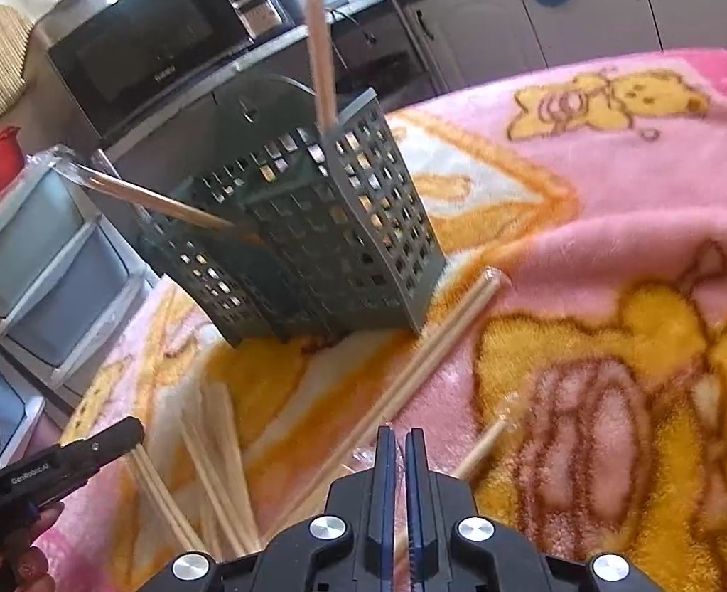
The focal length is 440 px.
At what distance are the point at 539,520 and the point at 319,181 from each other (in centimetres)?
17.2

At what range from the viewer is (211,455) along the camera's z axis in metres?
0.245

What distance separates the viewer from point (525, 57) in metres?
1.264

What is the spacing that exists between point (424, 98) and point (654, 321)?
1547mm

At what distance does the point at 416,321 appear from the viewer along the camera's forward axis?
0.243 metres

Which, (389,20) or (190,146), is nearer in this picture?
(190,146)

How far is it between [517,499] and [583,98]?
404 millimetres

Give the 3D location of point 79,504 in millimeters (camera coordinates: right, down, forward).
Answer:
(-263, 179, 300)

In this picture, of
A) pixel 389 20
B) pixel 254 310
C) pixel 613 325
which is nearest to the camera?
pixel 613 325

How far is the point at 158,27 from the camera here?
2.375 feet

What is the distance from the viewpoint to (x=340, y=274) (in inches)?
9.45

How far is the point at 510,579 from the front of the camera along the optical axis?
0.058 meters

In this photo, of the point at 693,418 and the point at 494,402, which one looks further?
the point at 494,402

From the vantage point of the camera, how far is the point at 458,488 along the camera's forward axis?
89 mm

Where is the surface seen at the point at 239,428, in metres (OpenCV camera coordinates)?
(-0.081, 0.083, 0.263)

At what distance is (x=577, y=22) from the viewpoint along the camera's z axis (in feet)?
3.480

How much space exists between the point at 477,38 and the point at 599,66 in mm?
1072

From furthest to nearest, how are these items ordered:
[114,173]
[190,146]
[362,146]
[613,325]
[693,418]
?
[190,146]
[114,173]
[362,146]
[613,325]
[693,418]

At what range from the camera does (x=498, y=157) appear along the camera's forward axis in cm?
35.8

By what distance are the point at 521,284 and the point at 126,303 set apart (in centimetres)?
83.4

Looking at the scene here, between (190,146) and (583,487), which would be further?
(190,146)

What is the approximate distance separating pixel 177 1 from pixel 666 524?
1.075 meters

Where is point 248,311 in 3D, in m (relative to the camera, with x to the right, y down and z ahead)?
(-0.082, 0.010, 0.304)
